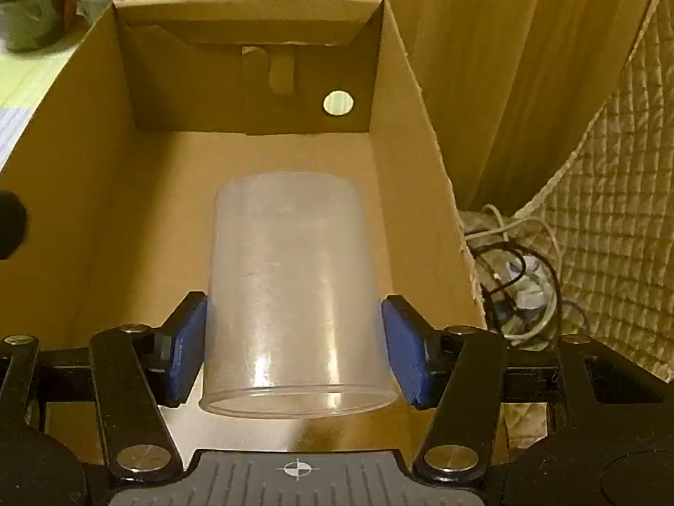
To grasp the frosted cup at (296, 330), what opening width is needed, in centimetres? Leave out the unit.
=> 4.4
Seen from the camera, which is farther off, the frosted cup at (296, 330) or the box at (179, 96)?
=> box
